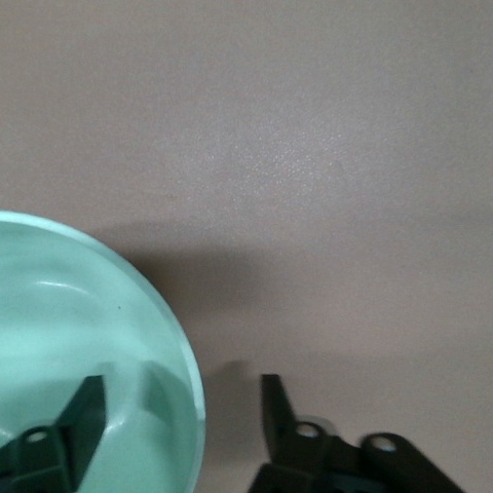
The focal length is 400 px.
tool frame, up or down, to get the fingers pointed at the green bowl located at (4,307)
It's up in the gripper's frame.

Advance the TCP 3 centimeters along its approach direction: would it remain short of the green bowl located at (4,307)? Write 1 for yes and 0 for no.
0

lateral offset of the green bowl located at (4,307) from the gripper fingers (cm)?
Looks like 7.9 centimeters to the left.

